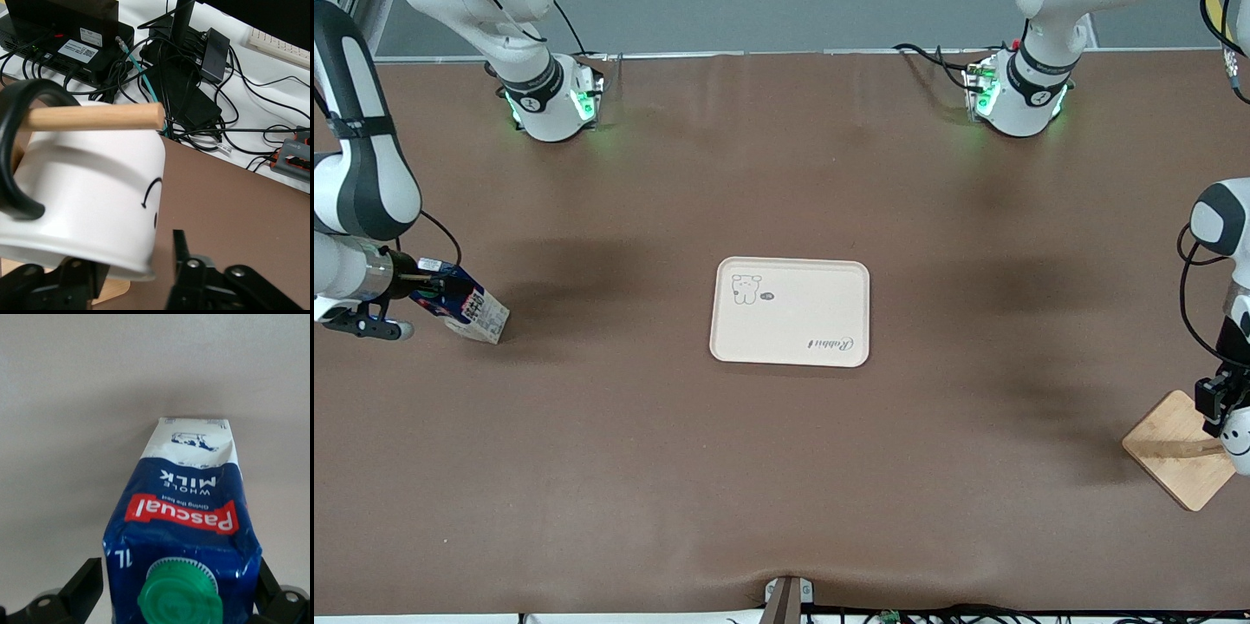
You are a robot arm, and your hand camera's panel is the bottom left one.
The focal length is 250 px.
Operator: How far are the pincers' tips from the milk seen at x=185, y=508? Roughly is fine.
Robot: Approx. 5 centimetres.
